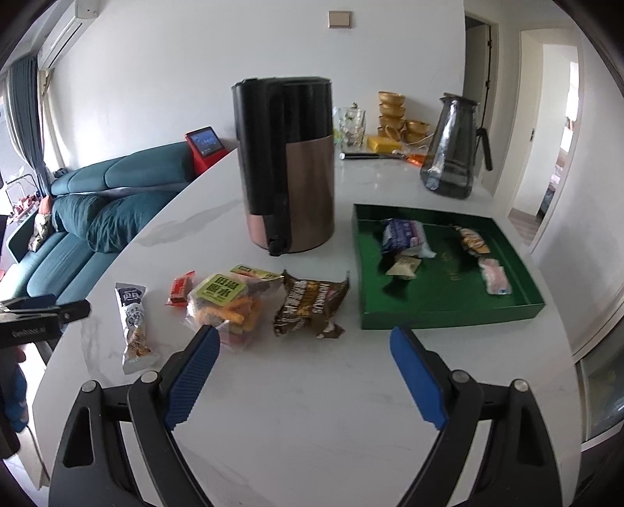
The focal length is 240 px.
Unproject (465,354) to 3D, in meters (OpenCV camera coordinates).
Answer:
(0.190, 0.110, 0.222)

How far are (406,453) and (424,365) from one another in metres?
0.17

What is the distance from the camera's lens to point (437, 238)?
36.9 centimetres

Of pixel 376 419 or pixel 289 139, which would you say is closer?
pixel 376 419

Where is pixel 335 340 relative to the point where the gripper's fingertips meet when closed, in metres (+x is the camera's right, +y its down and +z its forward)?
(0.032, 0.050, 0.124)

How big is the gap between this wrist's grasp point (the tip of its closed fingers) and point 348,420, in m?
0.13

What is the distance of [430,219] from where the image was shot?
38.8 cm

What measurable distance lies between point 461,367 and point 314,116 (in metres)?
0.34

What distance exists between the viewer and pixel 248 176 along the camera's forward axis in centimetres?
22.2

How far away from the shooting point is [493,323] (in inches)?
9.60

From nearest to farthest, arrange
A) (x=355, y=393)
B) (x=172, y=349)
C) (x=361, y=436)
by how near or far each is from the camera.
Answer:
(x=361, y=436) → (x=355, y=393) → (x=172, y=349)

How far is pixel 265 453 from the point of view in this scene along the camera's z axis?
0.17 metres

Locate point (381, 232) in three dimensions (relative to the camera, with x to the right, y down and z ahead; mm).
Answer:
(127, -49, 383)

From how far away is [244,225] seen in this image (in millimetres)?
412

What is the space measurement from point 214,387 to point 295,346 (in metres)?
0.10

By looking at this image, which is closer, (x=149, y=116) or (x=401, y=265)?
(x=401, y=265)

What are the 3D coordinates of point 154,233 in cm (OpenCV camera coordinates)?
(-30.3, -5.7, 41.3)

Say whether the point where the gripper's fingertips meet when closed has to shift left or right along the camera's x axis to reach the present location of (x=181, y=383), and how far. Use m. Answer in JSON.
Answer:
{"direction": "left", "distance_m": 0.047}

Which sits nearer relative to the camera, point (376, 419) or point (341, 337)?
point (376, 419)

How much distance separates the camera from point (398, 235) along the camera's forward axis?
327mm

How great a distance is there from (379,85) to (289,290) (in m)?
0.86

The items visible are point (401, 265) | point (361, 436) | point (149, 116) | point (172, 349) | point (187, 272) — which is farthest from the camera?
point (149, 116)

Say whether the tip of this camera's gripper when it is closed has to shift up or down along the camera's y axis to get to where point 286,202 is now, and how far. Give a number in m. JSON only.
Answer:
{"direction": "up", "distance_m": 0.108}

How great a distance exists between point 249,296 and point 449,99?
55.7cm

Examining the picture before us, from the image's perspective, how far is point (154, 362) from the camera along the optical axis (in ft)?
0.73

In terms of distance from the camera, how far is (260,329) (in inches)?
10.44

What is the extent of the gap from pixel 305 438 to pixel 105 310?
0.34 meters
